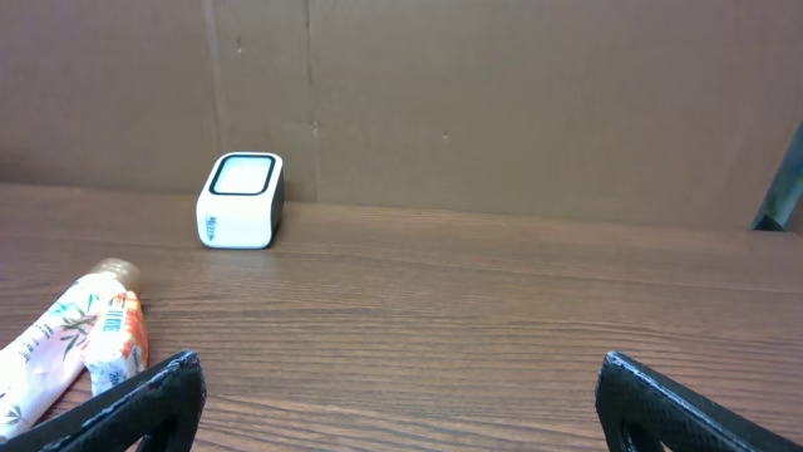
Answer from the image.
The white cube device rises 3.4 inches from the table.
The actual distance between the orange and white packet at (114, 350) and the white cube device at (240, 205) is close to 9.3 inches.
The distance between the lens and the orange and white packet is 11.0 inches.
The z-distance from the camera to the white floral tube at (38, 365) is 10.8 inches.
